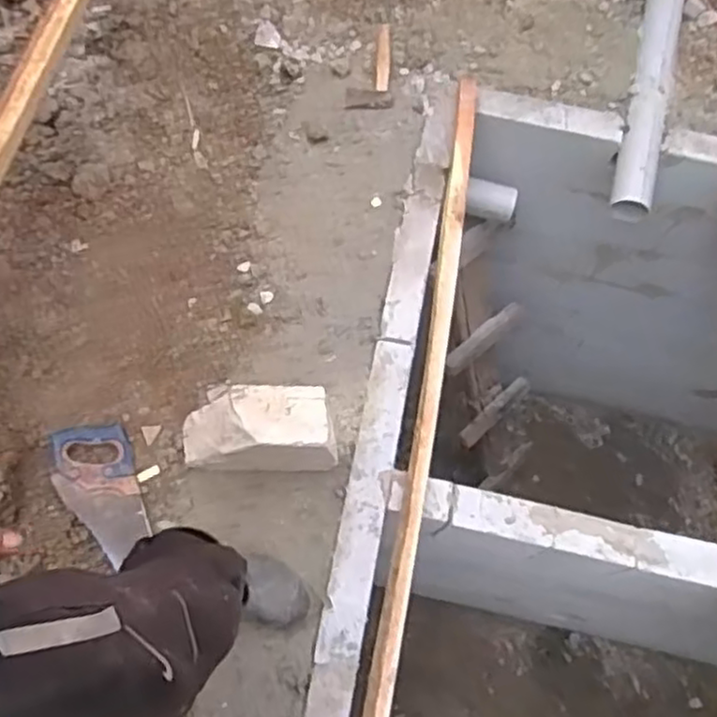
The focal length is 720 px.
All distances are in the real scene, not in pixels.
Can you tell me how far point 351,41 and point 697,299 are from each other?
45.75 inches

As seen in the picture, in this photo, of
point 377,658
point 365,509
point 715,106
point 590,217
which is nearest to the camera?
point 377,658

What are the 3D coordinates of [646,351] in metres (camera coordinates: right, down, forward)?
(0.901, -0.024, 2.265)

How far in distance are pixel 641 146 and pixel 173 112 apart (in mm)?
994

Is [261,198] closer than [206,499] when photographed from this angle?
No

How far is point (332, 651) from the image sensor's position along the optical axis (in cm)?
118.2

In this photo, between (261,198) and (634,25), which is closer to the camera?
(261,198)

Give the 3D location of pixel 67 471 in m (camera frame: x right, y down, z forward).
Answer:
(-0.491, 0.192, 1.225)

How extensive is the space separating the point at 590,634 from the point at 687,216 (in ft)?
4.792

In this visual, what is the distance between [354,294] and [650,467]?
5.915 ft

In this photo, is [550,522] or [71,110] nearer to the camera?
[550,522]

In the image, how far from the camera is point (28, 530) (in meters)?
1.200

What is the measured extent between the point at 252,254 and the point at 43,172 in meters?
0.413

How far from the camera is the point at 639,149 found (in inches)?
61.44

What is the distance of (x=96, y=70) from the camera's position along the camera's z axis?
1.482 meters

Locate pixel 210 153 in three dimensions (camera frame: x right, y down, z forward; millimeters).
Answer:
(-301, -417, 1466)

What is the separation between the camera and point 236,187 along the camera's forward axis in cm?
145.4

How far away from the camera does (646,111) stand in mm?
1584

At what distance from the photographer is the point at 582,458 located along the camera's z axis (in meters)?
2.780

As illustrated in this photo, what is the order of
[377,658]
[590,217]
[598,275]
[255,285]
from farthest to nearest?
[598,275], [590,217], [255,285], [377,658]

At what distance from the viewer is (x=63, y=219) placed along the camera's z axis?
4.415 ft

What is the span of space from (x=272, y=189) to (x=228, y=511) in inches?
25.54

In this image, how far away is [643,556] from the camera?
1268 millimetres
